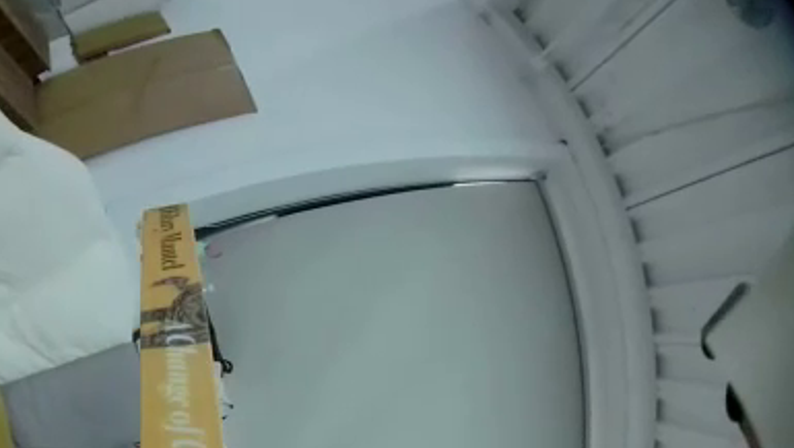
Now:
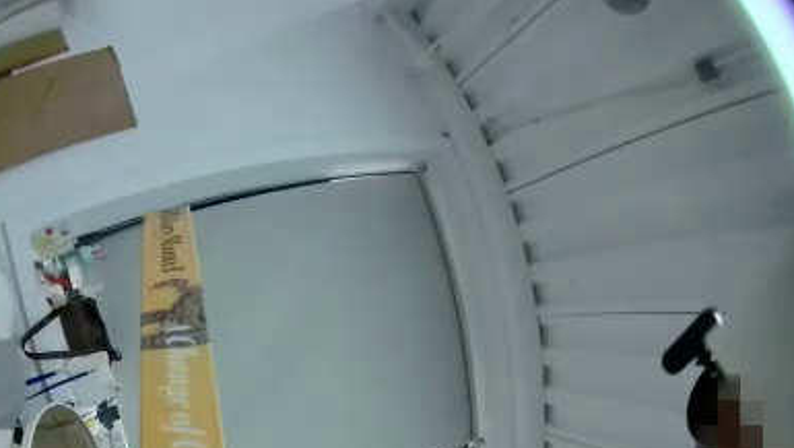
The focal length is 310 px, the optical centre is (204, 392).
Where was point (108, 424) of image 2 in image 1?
hidden
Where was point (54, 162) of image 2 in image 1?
[163, 147]
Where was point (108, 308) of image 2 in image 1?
[218, 312]
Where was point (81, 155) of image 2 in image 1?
[194, 141]
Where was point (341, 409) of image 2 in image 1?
[460, 440]
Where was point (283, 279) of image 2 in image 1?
[409, 291]
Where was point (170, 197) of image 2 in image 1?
[287, 192]
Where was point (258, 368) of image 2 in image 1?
[379, 390]
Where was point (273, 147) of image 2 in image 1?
[404, 144]
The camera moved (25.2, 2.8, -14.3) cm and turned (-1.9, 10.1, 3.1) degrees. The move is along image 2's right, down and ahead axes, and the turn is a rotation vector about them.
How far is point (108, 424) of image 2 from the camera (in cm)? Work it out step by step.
Match in image 1: hidden, so can't triangulate
Depth: about 137.4 cm
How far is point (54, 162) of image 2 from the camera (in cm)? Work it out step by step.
Match in image 1: (163, 147)
Lens distortion: too large to triangulate
Depth: about 103.7 cm
